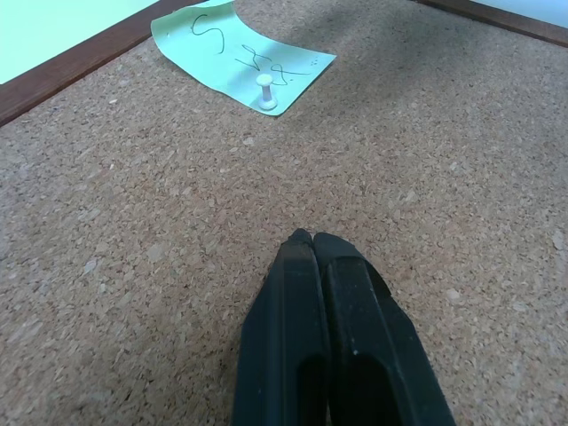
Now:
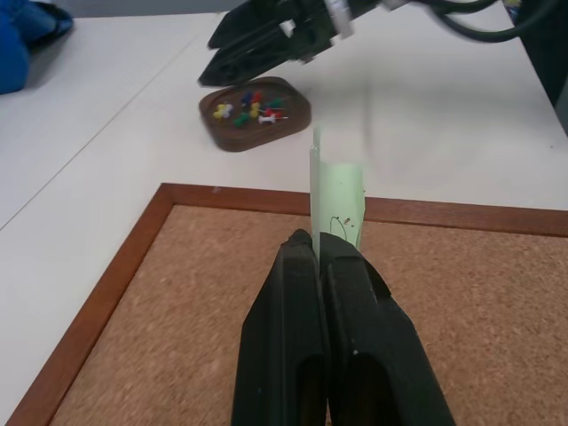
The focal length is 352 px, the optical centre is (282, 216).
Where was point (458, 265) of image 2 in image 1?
[532, 59]
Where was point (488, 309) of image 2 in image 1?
[549, 88]
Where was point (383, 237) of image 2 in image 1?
[467, 26]
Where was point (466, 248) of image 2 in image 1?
[544, 53]
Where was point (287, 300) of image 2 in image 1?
on the gripper
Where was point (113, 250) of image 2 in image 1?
out of view
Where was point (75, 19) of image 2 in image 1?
out of view
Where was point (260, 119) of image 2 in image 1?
out of view
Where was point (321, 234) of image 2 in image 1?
on the gripper
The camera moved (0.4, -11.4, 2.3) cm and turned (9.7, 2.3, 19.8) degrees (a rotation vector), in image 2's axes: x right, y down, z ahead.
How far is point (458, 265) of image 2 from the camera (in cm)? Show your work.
Same point in image 1: (532, 59)
Lens distortion: small
With the camera's turn undone = (532, 59) rotated by (-9.7, -2.3, -19.8) degrees = (443, 63)
Disparity in y = 63 - 265 = -202 px
Pixels from centre = 63 - 216 = -153 px
Depth = (focal length * move down - pixels from centre * move ahead) / disparity = (352 * (-11.4) - (-153) * 2.3) / (-202) = (-4012.8 - (-351.9)) / (-202) = -3660.9 / (-202) = 18.1 cm
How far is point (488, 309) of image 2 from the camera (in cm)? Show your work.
Same point in image 1: (549, 88)
Lens distortion: too large to triangulate
Depth ~ 15.8 cm
